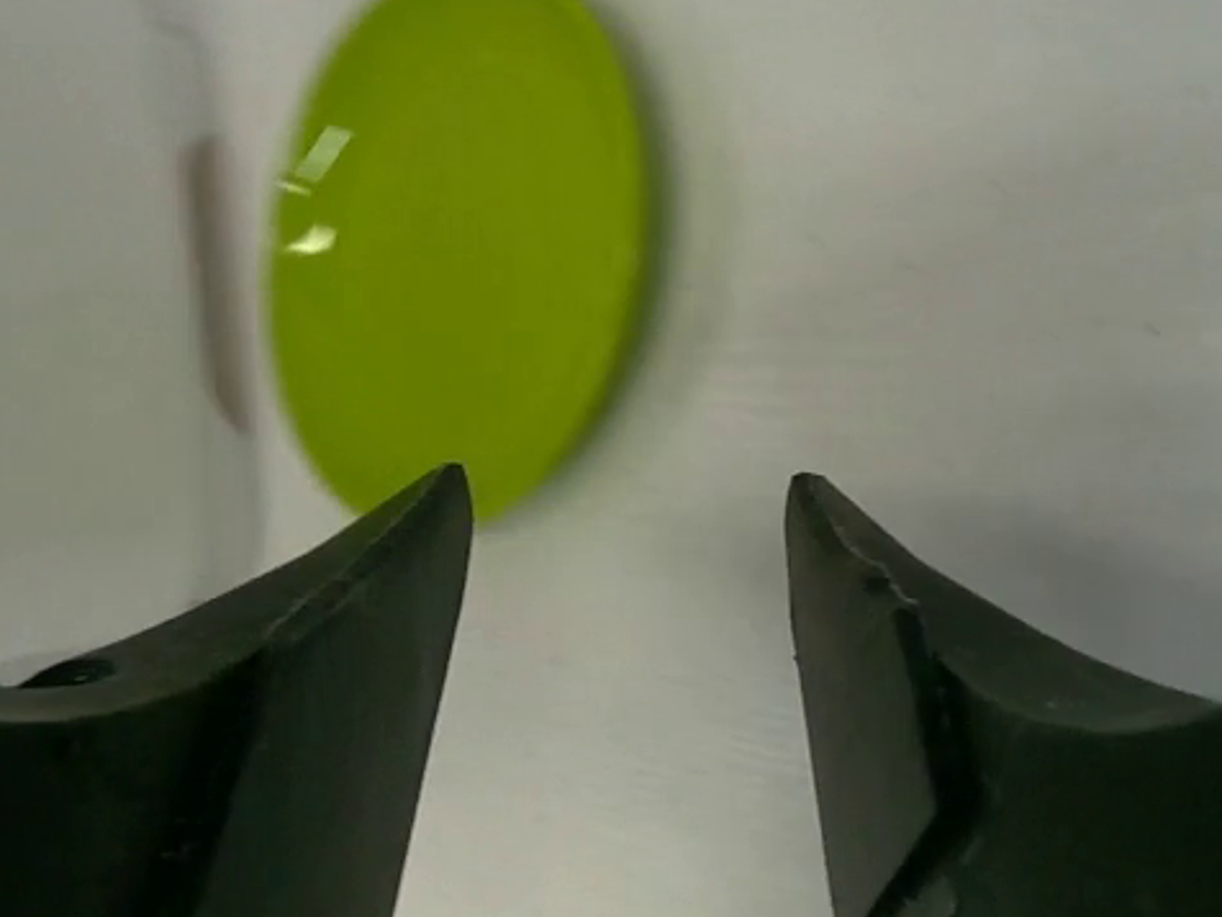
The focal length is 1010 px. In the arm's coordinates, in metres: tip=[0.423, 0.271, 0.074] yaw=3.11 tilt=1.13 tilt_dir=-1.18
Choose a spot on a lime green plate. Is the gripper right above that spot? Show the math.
Lime green plate: pixel (465, 191)
Going straight down, the gripper lands at: (838, 495)
Error right in the picture ≈ -0.106 m
Error up in the picture ≈ 0.077 m
Picture right, in the arm's axes = (cos(yaw), sin(yaw)) = (cos(3.11), sin(3.11)) = (-1.000, 0.032)
Picture up, in the arm's axes = (-sin(yaw), cos(yaw)) = (-0.032, -1.000)
Move = error right × picture right + error up × picture up = -0.106 × (-1.000, 0.032) + 0.077 × (-0.032, -1.000) = (0.104, -0.080) m
Target = tip + move = (0.423, 0.271) + (0.104, -0.080) = (0.527, 0.191) m
Distance to move = √(0.104² + (-0.080)²) = 0.131 m
Lined up (within 0.02 m)? 0.131 ≥ 0.02, so no
